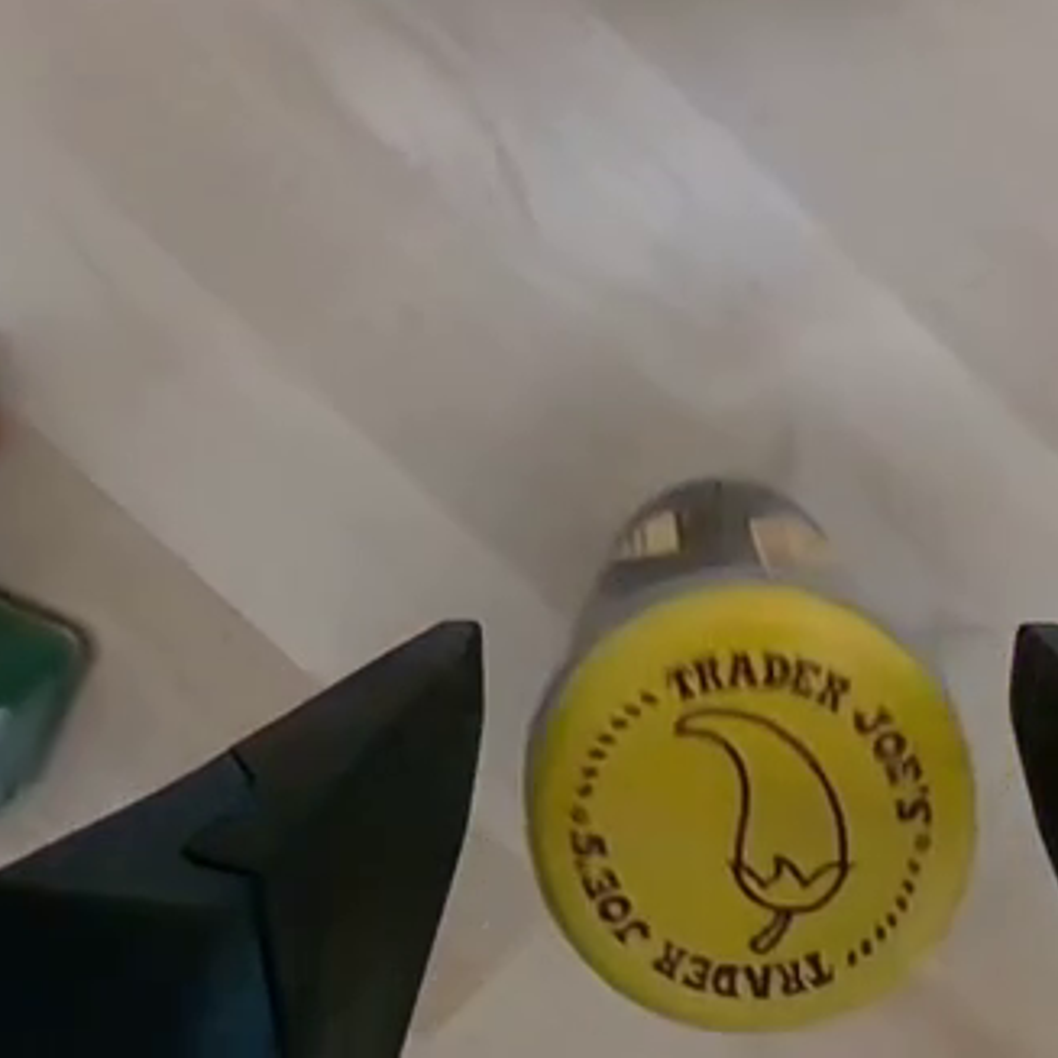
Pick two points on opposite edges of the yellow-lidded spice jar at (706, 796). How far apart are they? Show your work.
Actual size ~ 4.6 cm
Edge pixels: (557, 917), (902, 639)
Size in the image = sqrt((902 - 557)**2 + (917 - 639)**2) = 443 px
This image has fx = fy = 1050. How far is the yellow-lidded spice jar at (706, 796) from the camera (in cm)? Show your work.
Depth = focal length * actual size / size in the image = 1050 * 4.6 / 443 = 10.9 cm
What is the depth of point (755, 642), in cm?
10.5
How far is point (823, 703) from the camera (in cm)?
10.6
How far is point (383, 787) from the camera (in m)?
0.07
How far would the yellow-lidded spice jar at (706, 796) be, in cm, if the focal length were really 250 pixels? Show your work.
Depth = focal length * actual size / size in the image = 250 * 4.6 / 443 = 2.6 cm
